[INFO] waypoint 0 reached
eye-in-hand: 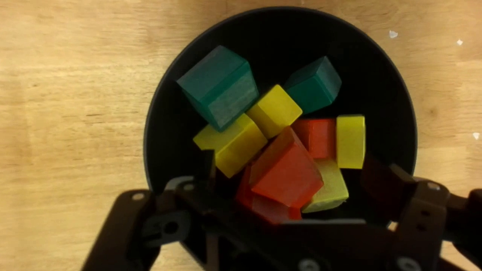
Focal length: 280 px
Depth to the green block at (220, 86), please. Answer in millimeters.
169
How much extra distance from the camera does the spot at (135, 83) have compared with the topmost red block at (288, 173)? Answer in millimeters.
50
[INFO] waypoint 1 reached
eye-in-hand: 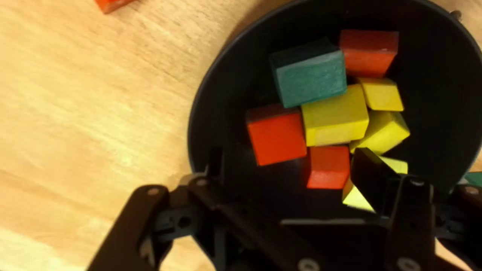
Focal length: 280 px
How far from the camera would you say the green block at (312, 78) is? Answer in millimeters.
162
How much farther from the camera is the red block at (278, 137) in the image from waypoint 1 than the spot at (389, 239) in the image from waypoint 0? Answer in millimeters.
114
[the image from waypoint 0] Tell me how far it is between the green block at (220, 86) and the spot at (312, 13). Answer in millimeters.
70
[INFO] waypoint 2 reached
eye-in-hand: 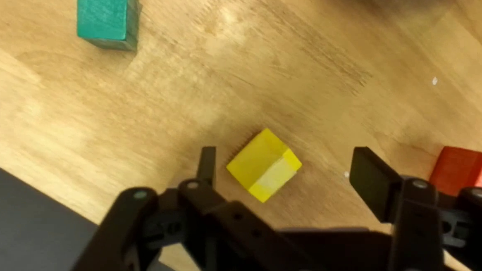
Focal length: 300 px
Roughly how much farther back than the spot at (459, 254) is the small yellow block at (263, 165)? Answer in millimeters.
91
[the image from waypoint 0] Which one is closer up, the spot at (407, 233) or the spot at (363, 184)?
spot at (407, 233)
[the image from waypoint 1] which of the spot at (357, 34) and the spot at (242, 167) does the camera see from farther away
spot at (242, 167)
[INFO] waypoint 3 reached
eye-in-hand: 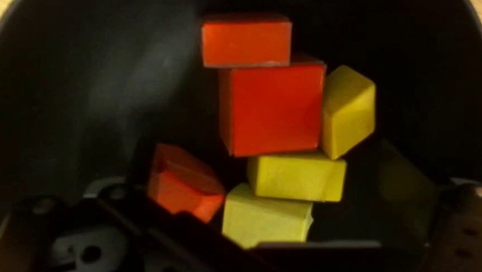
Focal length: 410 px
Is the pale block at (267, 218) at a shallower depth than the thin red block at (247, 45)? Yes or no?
no
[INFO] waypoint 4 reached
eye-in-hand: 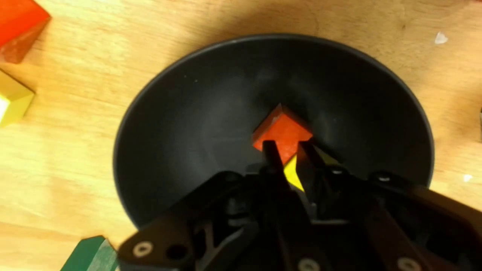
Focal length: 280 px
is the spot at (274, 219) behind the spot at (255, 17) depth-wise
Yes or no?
no
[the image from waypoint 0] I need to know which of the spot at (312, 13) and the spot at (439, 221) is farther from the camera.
spot at (312, 13)
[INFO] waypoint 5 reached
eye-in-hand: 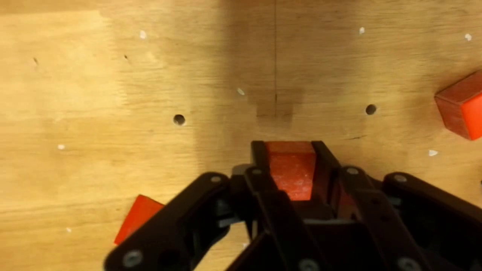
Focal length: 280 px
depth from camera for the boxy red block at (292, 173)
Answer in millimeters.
154
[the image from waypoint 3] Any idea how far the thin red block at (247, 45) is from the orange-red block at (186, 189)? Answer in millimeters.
60
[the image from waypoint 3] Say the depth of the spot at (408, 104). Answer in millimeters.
166
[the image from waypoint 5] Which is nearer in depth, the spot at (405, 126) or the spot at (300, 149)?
spot at (300, 149)
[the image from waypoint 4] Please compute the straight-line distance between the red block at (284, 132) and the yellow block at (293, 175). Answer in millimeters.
32
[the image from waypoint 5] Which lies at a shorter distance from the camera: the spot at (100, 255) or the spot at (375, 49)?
spot at (375, 49)
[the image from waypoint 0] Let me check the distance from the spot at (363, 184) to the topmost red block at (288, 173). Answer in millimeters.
44
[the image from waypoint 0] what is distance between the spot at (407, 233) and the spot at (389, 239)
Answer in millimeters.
5
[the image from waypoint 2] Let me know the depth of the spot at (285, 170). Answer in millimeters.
211
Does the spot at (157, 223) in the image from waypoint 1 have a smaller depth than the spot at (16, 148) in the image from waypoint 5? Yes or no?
yes
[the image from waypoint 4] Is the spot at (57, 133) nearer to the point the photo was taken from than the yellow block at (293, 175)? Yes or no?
no
